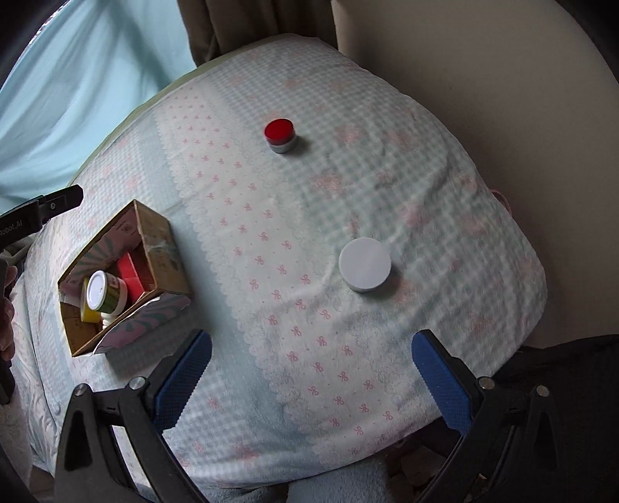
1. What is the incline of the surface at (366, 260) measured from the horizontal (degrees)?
2°.
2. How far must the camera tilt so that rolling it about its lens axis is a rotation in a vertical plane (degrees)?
73°.
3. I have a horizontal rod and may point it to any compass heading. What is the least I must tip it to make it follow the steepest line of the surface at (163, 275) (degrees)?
87°.
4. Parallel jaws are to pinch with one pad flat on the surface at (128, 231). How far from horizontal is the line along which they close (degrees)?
1°.
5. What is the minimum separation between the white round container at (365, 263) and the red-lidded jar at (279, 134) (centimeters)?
20.5 cm.
